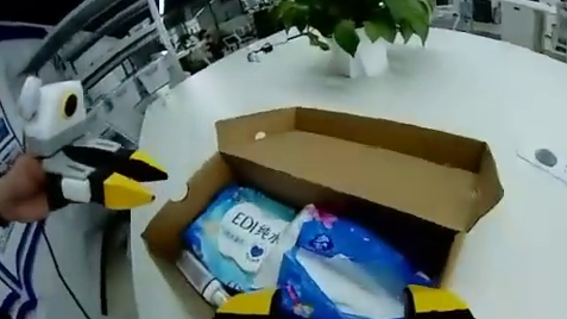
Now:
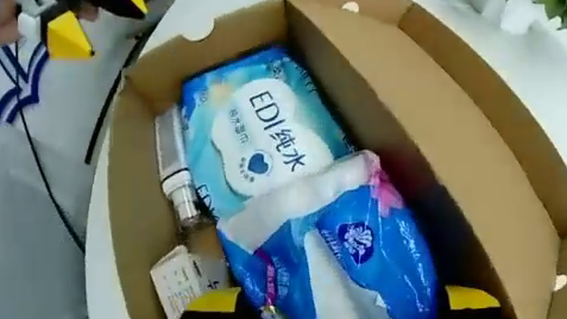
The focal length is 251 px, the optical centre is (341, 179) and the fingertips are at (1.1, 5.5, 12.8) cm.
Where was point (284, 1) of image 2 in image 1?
[221, 154]
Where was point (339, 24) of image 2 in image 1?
[258, 150]
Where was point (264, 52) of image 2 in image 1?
[225, 192]
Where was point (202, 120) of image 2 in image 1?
[210, 246]
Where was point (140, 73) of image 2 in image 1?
[154, 234]
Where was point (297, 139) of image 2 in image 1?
[271, 227]
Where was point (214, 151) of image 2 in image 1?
[227, 259]
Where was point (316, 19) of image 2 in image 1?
[244, 155]
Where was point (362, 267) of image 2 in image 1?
[330, 250]
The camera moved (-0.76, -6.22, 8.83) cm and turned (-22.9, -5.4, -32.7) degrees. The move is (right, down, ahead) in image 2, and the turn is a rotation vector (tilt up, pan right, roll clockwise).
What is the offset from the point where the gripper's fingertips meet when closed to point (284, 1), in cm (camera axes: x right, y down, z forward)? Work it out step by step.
Same point in image 1: (221, 154)
Lens distortion: too large to triangulate
Depth ≈ 16.4 cm
Right of the camera ≈ -4.6 cm
Down from the camera ≈ -14.6 cm
From the fingertips = (right, down, depth) - fingertips = (-4.6, -14.6, 16.4) - (1.1, 5.5, 12.8) = (-5.7, -20.1, 3.6) cm
Between the fingers? no
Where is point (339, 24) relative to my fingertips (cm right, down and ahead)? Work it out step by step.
Same point in image 1: (258, 150)
Lens distortion: too large to triangulate
Depth ≈ 16.3 cm
Right of the camera ≈ -0.1 cm
Down from the camera ≈ -11.7 cm
From the fingertips = (right, down, depth) - fingertips = (-0.1, -11.7, 16.3) - (1.1, 5.5, 12.8) = (-1.2, -17.2, 3.5) cm
Between the fingers? no
